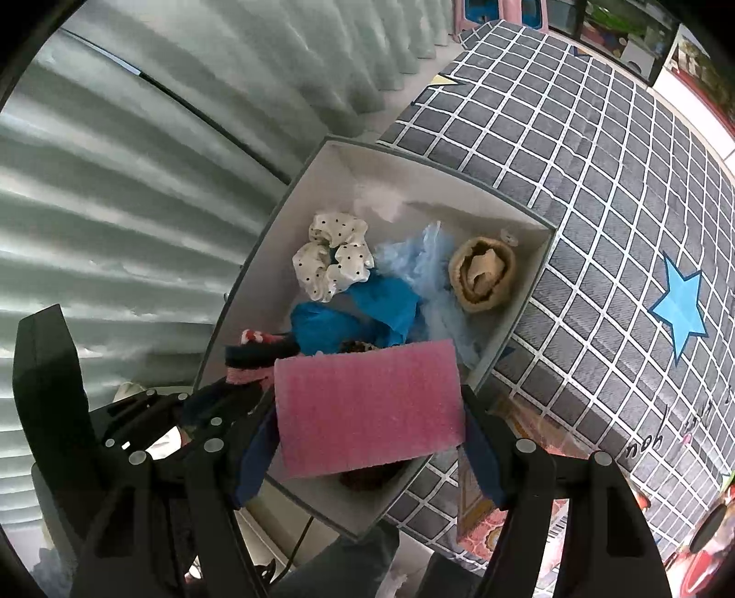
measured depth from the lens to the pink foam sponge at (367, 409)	0.097 m.
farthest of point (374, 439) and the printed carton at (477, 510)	The printed carton at (477, 510).
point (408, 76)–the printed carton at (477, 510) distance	1.344 m.
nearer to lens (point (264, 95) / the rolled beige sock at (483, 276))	The rolled beige sock at (483, 276).
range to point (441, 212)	0.254 m.
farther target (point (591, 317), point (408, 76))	Point (408, 76).
